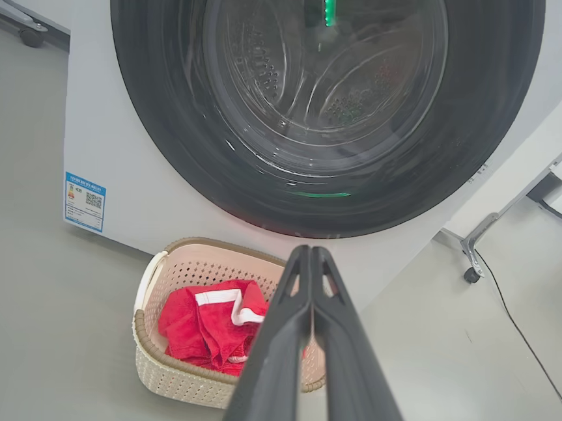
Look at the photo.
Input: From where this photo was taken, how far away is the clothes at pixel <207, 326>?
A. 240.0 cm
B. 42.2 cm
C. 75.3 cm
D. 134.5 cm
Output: B.
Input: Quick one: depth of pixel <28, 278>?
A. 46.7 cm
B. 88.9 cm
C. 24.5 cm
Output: A.
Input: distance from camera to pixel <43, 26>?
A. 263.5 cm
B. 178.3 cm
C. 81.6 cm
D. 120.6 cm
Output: C.
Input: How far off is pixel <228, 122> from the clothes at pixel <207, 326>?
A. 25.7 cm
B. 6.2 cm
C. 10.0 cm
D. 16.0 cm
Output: A.
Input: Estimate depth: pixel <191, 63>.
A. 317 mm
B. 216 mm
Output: A.
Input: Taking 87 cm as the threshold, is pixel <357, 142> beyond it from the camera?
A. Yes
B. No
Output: B.
